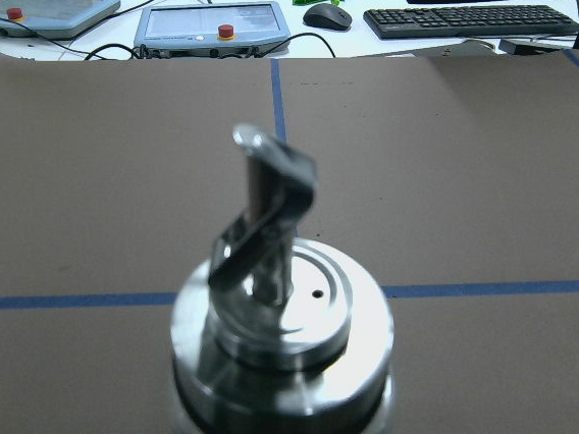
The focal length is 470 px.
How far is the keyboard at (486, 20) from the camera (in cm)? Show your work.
Real size ≈ 44.3 cm
Opposite edges: (368, 23), (570, 19)
Apparent size = √((570 − 368)² + (23 − 19)²) = 202 px
Depth = focal length × real size / apparent size = 470 × 44.3 / 202 = 103.1 cm
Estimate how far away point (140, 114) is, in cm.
51.5
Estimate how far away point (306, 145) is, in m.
0.470
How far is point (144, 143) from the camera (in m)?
0.471
